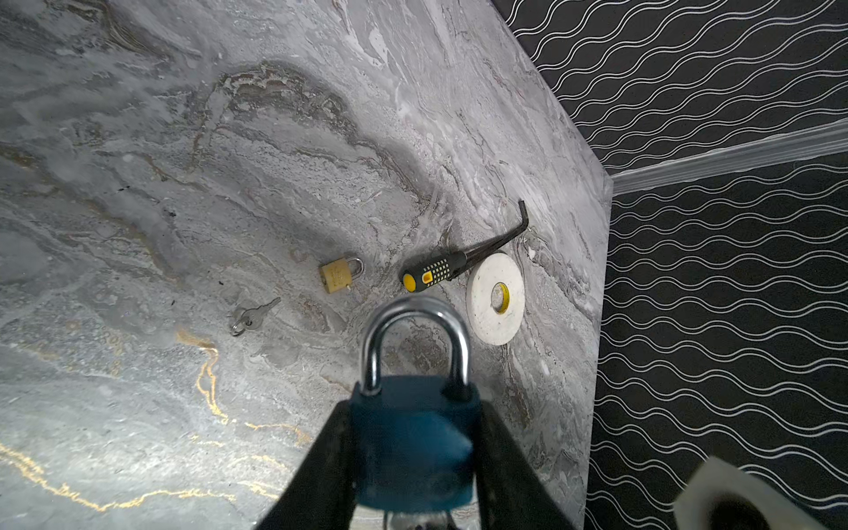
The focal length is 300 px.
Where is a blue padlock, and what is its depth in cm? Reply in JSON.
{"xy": [413, 414], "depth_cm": 7.9}
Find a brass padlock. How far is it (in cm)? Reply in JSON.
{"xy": [337, 278], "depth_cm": 26.9}
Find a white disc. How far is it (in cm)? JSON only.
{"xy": [496, 324], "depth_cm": 40.8}
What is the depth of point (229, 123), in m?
0.234
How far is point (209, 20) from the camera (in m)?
0.229
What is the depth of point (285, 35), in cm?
26.5
